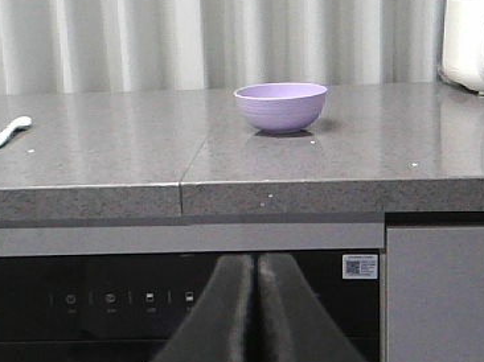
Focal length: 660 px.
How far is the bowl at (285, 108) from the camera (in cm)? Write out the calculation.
True size ≈ 11.5 cm
Opposite edges: (240, 108), (322, 108)
Size in pixels = 322 - 240 = 82 px
Depth = focal length · true size / size in pixels = 660 · 11.5 / 82 = 92.6 cm
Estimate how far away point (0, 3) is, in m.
1.341
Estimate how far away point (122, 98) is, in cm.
130.2
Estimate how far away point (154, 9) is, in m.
1.368
